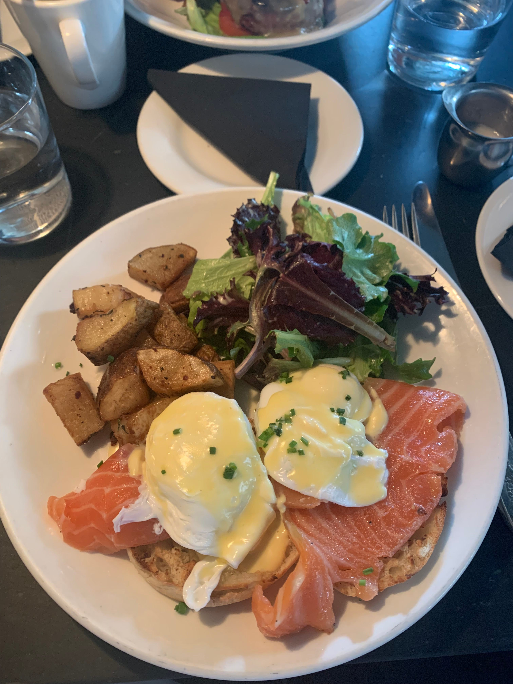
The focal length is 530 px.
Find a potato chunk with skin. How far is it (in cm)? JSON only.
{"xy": [177, 372], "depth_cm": 26.8}
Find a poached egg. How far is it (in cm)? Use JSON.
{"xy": [323, 436], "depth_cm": 25.2}
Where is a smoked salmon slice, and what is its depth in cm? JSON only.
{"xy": [373, 524], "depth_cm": 25.2}
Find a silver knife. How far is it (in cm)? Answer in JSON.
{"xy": [431, 228], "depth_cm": 36.4}
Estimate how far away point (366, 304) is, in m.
0.291
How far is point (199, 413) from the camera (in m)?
0.251
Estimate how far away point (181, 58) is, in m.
0.465
